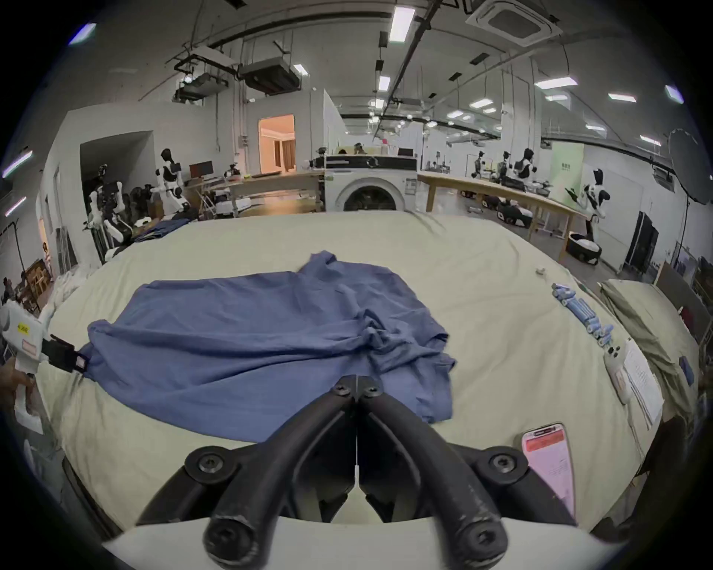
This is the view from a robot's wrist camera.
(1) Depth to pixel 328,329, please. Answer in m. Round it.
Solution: Somewhere near 0.29 meters.
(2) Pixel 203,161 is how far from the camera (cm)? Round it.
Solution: It's 393 centimeters away.
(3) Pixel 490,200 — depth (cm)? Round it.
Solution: 405 centimeters from the camera.
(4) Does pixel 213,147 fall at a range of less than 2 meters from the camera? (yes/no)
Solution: No.
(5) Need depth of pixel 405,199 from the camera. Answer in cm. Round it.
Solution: 128 centimeters, roughly.
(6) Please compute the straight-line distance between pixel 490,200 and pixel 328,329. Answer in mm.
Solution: approx 5339 millimeters
